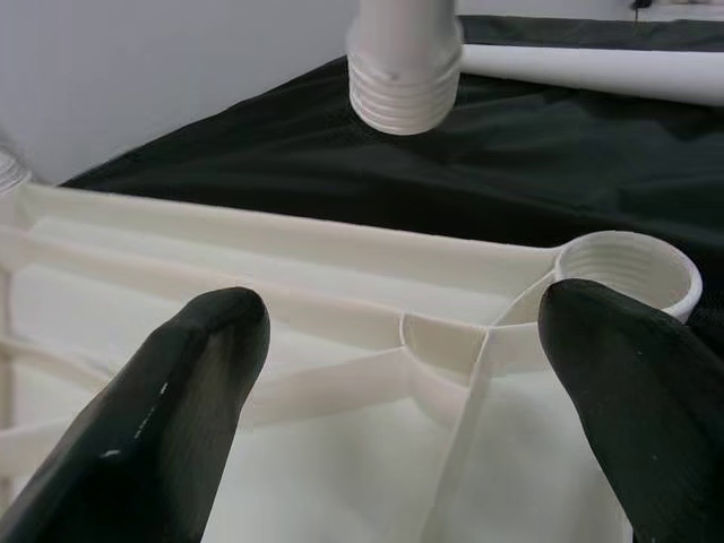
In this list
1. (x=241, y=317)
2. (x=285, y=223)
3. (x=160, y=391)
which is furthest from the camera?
(x=285, y=223)

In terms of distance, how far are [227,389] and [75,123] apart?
18.27 inches

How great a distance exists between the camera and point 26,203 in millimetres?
317

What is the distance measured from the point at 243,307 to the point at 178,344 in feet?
0.070

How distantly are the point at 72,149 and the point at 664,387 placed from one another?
0.516 meters

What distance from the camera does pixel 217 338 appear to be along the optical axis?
74 millimetres

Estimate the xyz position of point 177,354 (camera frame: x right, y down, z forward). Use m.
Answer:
(-0.028, 0.012, 0.066)

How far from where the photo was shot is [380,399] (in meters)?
0.162

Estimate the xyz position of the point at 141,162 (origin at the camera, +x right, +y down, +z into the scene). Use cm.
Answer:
(-20.1, -9.8, 40.5)

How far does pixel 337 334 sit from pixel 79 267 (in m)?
0.177

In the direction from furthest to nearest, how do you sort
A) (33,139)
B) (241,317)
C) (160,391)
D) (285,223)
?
1. (33,139)
2. (285,223)
3. (241,317)
4. (160,391)

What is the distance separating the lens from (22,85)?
390mm

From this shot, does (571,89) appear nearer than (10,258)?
No

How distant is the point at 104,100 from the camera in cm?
44.3

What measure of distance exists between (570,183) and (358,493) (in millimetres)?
250

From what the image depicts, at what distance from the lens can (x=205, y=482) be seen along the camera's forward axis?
6.9cm

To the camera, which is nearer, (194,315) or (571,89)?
(194,315)

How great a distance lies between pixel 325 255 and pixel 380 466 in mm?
116

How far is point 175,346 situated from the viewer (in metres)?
0.068

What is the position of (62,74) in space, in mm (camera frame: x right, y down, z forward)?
(-275, -179, 408)

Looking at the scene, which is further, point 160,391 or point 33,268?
point 33,268

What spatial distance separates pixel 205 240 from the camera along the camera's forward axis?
26.1 cm

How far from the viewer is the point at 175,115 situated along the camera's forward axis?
504 mm
